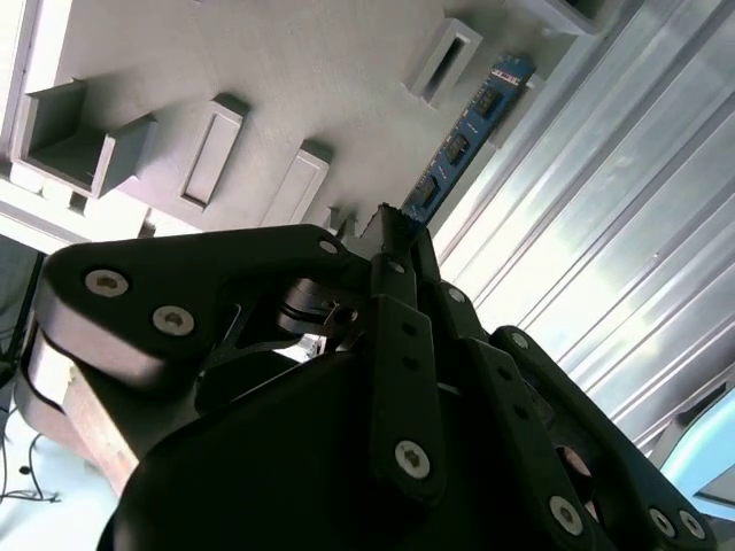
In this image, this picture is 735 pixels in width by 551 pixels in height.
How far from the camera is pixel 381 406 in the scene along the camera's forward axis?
2.88 inches

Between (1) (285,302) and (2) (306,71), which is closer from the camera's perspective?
(1) (285,302)

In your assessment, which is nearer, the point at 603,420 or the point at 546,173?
the point at 603,420

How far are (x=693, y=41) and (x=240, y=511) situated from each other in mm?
277

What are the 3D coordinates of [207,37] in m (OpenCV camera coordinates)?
(-0.073, -0.108, 0.208)

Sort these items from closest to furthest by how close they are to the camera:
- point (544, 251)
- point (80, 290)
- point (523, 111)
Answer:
1. point (80, 290)
2. point (523, 111)
3. point (544, 251)

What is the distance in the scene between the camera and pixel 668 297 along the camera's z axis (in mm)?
293

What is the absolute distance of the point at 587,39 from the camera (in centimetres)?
21.7

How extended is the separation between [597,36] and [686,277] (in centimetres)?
16.4

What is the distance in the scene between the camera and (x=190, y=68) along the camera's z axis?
0.215m

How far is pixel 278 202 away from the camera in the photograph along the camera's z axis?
0.242 metres

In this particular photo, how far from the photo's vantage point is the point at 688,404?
1.106 ft

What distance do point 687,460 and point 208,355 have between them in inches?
14.48

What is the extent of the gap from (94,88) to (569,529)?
10.13 inches

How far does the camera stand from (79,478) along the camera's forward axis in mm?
1474

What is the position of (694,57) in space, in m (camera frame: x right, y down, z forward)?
(0.162, -0.105, 0.222)

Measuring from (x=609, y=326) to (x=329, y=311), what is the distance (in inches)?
10.14

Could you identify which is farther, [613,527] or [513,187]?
[513,187]

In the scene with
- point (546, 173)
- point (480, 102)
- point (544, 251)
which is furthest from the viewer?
point (544, 251)

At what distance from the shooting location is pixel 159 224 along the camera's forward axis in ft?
0.869

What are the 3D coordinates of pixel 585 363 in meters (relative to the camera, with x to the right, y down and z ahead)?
(0.156, 0.065, 0.322)

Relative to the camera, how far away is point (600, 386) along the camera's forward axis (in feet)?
1.090

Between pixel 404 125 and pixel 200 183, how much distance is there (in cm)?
10.9
